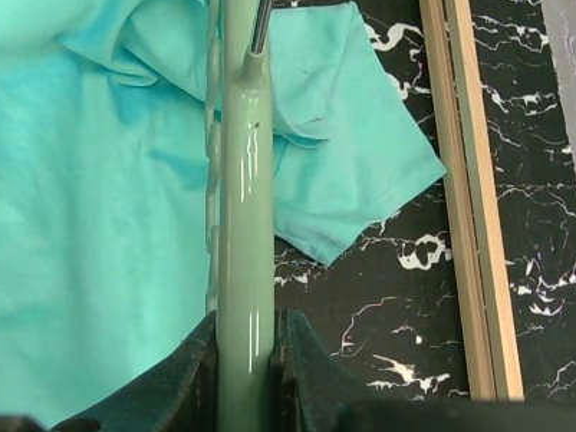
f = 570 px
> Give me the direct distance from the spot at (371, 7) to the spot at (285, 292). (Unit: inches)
9.2 in.
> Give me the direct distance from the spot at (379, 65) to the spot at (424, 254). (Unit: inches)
5.7 in.
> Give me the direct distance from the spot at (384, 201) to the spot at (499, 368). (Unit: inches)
5.3 in.
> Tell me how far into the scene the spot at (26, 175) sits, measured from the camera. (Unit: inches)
10.9 in.
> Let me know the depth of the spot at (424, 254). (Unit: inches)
16.2 in.
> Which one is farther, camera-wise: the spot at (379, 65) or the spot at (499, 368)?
The spot at (379, 65).
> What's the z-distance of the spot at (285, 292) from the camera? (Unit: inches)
14.2 in.
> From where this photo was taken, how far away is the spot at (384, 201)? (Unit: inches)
15.4 in.
